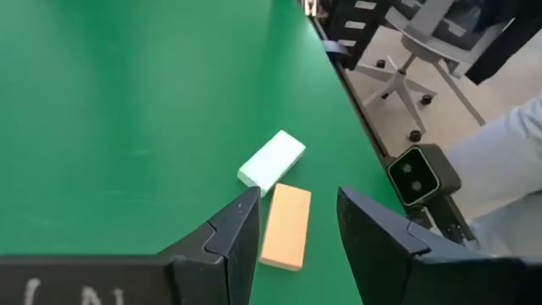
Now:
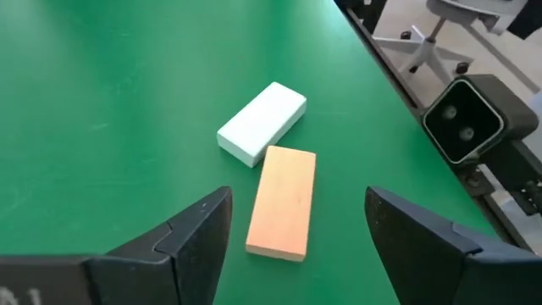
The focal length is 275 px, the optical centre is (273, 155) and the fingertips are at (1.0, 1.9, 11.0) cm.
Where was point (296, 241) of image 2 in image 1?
[296, 256]
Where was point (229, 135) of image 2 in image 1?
[248, 173]
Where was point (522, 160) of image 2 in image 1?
[449, 209]
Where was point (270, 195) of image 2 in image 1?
[278, 221]
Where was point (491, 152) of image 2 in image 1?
[431, 201]
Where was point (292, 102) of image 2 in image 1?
[295, 148]
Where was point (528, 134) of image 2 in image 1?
[455, 191]
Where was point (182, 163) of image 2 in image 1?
[208, 191]
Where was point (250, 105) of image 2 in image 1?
[263, 149]
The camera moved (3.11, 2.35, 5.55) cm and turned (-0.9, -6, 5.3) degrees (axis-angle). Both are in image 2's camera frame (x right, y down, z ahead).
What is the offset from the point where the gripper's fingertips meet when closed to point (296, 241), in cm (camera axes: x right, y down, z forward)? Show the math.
Match in image 1: (296, 256)
Lens distortion: small
With the camera's turn undone = (296, 256) rotated by (0.9, 6, -5.3) degrees = (334, 249)
Parallax in x = 334 − 296 = 38 px
Pixels from centre = 334 − 273 = 61 px
Depth = (focal length × move right − pixels from centre × move ahead) / parallax = (275 × 3.11 − 61 × 5.55) / 38 = (855.25 − 338.55) / 38 = 516.7 / 38 = 13.6 cm
Right of the camera = (x − centre x) × depth / focal length = (296 − 273) × 13.6 / 275 = 1.1 cm
Down from the camera = (y − centre y) × depth / focal length = (241 − 155) × 13.6 / 275 = 4.3 cm
From the fingertips = (right, down, depth) − fingertips = (1.1, 4.3, 13.6) − (1.0, 1.9, 11.0) = (0.1, 2.4, 2.6) cm
If I closed now, would that point be between the fingertips? no
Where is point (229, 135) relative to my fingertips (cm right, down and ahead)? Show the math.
Match in image 1: (248, 173)
Lens distortion: small
With the camera's turn undone = (248, 173) rotated by (0.9, 6, -5.3) degrees = (278, 170)
Parallax in x = 278 − 229 = 49 px
Pixels from centre = 278 − 273 = 5 px
Depth = (focal length × move right − pixels from centre × move ahead) / parallax = (275 × 3.11 − 5 × 5.55) / 49 = (855.25 − 27.75) / 49 = 827.5 / 49 = 16.9 cm
Right of the camera = (x − centre x) × depth / focal length = (229 − 273) × 16.9 / 275 = -2.7 cm
Down from the camera = (y − centre y) × depth / focal length = (135 − 155) × 16.9 / 275 = -1.2 cm
From the fingertips = (right, down, depth) − fingertips = (-2.7, -1.2, 16.9) − (1.0, 1.9, 11.0) = (-3.7, -3.1, 5.9) cm
If I closed now, would that point be between the fingertips? no
